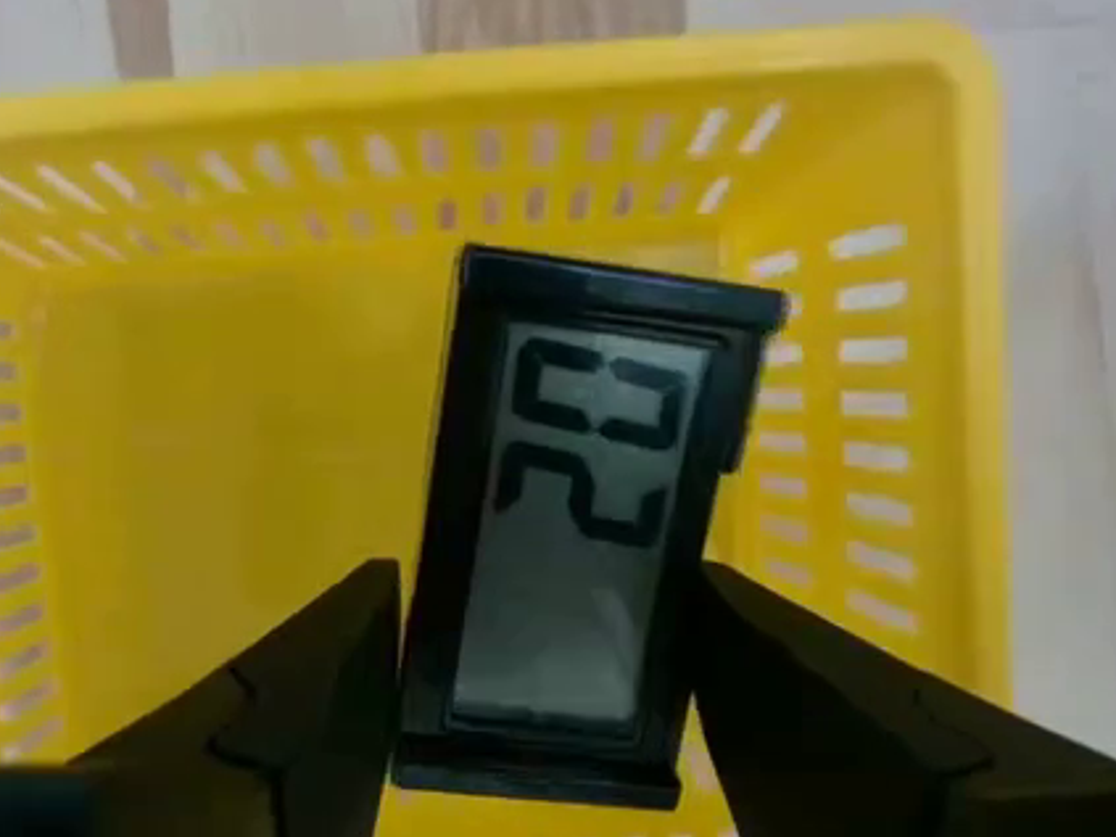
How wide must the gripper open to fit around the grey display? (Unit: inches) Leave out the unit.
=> 0.8
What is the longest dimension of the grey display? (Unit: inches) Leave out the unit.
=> 1.7
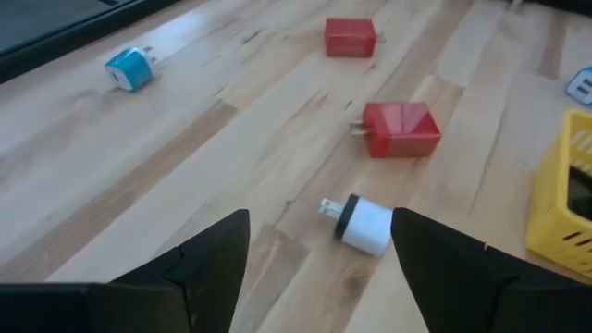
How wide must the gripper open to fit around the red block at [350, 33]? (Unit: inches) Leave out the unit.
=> 2.4
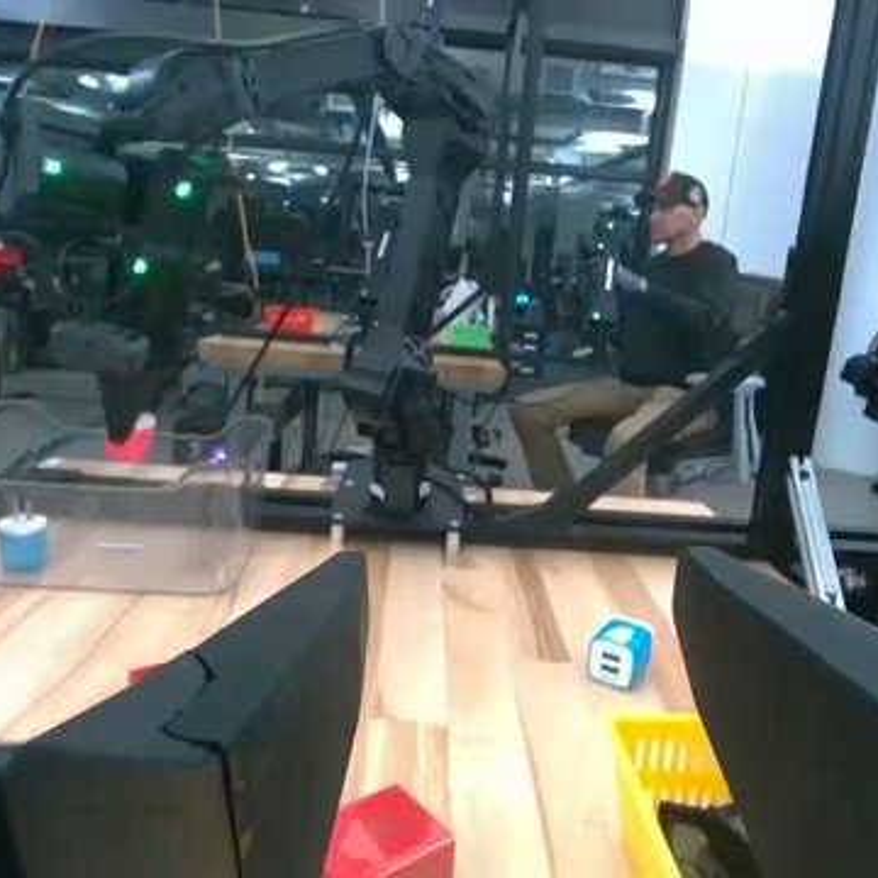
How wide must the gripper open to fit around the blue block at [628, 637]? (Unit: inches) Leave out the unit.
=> 1.6
